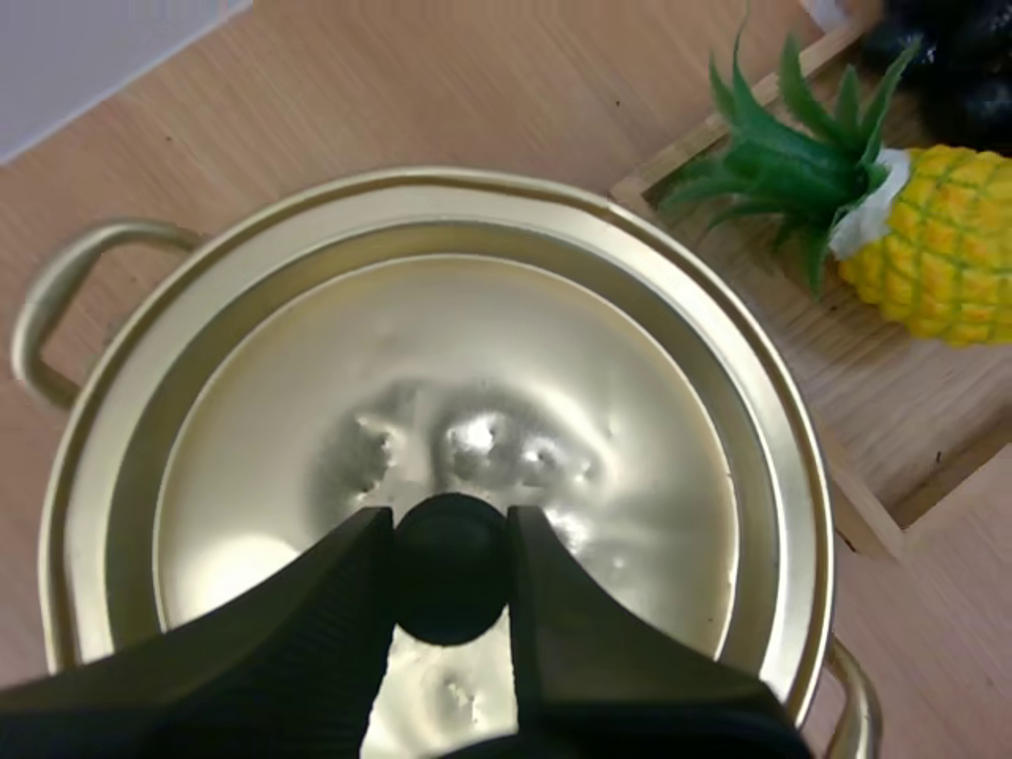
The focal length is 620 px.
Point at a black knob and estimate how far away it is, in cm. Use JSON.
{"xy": [449, 573], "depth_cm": 11.5}
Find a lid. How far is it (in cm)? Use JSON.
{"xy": [475, 380], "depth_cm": 14.7}
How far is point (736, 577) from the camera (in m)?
0.15
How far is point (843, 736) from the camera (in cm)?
13.2
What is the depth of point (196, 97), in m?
0.23
